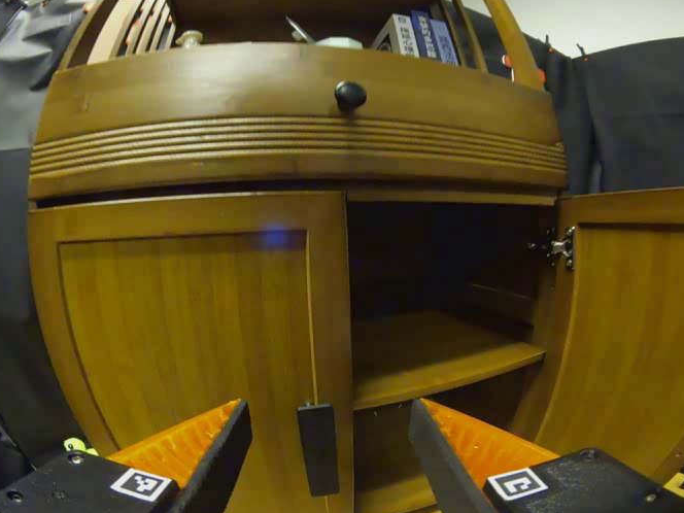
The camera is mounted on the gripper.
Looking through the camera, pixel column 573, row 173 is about 79.2 cm away.
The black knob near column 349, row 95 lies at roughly 22.5 cm from the camera.
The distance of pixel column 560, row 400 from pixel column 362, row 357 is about 26.4 cm.
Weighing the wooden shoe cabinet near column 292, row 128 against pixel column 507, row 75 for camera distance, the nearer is the wooden shoe cabinet near column 292, row 128.
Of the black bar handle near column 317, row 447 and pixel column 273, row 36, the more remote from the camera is pixel column 273, row 36.
